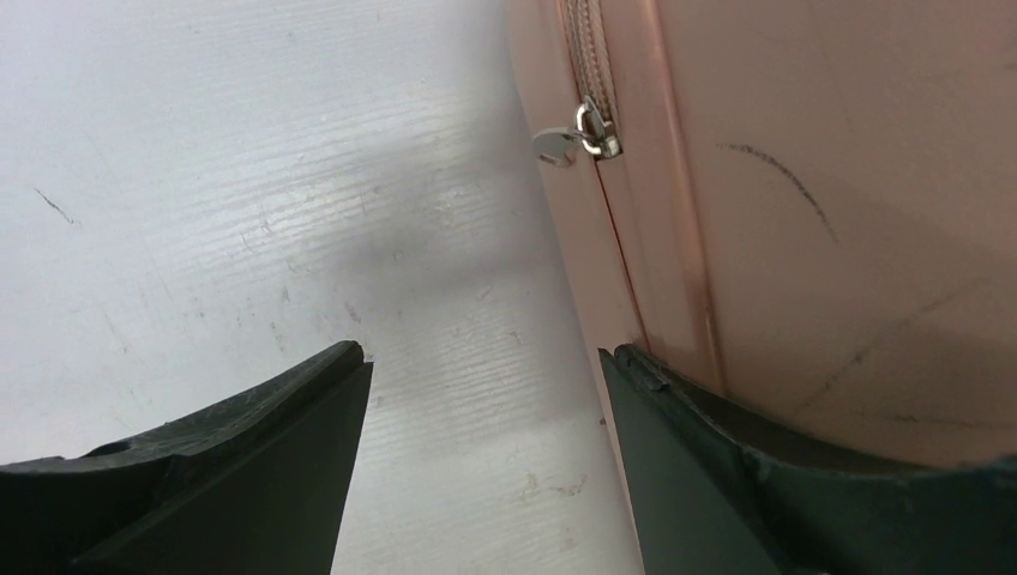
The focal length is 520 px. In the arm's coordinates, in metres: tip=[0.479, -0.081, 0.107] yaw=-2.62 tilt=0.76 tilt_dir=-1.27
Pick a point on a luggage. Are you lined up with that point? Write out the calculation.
Luggage: at (775, 138)
Where the gripper would land if it went straight down: (456, 302)
Gap right in the image ≈ 0.038 m
Gap up in the image ≈ 0.053 m
Image right, in the arm's axes = (cos(yaw), sin(yaw)) = (cos(-2.62), sin(-2.62)) = (-0.867, -0.498)
Image up, in the arm's axes = (-sin(yaw), cos(yaw)) = (0.498, -0.867)
Move = gap right × image right + gap up × image up = 0.038 × (-0.867, -0.498) + 0.053 × (0.498, -0.867) = (-0.007, -0.065) m
Target = tip + move = (0.479, -0.081) + (-0.007, -0.065) = (0.472, -0.146) m
Length of the move = √((-0.007)² + (-0.065)²) = 0.065 m
Lined up (within 0.02 m)? 0.065 ≥ 0.02, so no
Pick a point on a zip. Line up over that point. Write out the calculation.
Zip: at (591, 134)
Where the gripper would land if it went straight down: (456, 302)
Gap right in the image ≈ 0.025 m
Gap up in the image ≈ 0.060 m
Image right, in the arm's axes = (cos(yaw), sin(yaw)) = (cos(-2.62), sin(-2.62)) = (-0.867, -0.498)
Image up, in the arm's axes = (-sin(yaw), cos(yaw)) = (0.498, -0.867)
Move = gap right × image right + gap up × image up = 0.025 × (-0.867, -0.498) + 0.060 × (0.498, -0.867) = (0.008, -0.064) m
Target = tip + move = (0.479, -0.081) + (0.008, -0.064) = (0.487, -0.145) m
Length of the move = √(0.008² + (-0.064)²) = 0.064 m
Already lined up (within 0.02 m)? 0.064 ≥ 0.02, so no
